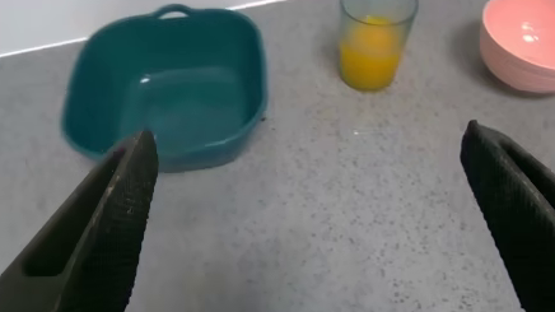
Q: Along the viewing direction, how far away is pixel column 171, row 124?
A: Around 50.0 cm
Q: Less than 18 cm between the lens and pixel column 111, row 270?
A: Yes
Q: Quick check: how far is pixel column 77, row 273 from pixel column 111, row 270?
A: Around 1.2 cm
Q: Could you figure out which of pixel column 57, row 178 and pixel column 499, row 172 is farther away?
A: Pixel column 57, row 178
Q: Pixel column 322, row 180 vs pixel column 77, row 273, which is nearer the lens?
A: Pixel column 77, row 273
